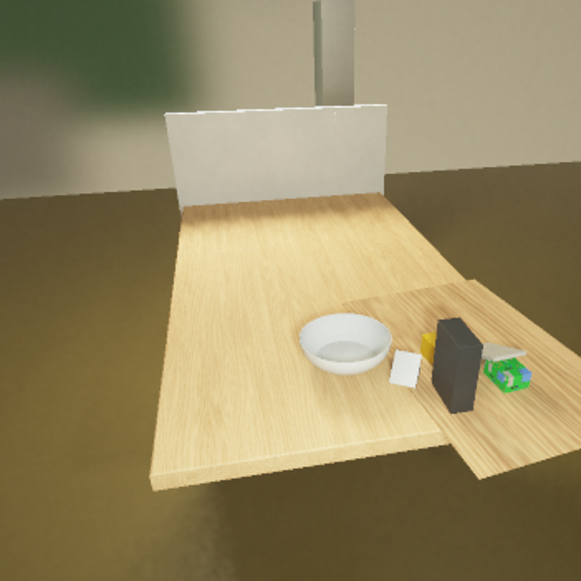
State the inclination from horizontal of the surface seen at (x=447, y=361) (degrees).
90
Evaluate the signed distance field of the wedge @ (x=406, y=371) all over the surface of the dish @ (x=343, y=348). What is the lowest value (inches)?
0.4
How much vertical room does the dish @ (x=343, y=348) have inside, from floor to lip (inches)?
1.6
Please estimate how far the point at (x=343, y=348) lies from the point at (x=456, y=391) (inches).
8.8
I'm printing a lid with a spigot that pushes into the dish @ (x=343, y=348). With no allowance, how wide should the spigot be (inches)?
5.7
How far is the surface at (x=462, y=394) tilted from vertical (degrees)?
0
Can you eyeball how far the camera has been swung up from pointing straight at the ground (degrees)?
63
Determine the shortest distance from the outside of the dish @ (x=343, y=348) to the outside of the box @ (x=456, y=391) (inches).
2.8
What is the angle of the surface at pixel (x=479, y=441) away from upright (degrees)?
90
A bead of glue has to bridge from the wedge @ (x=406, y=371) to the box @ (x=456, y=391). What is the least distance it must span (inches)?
0.8
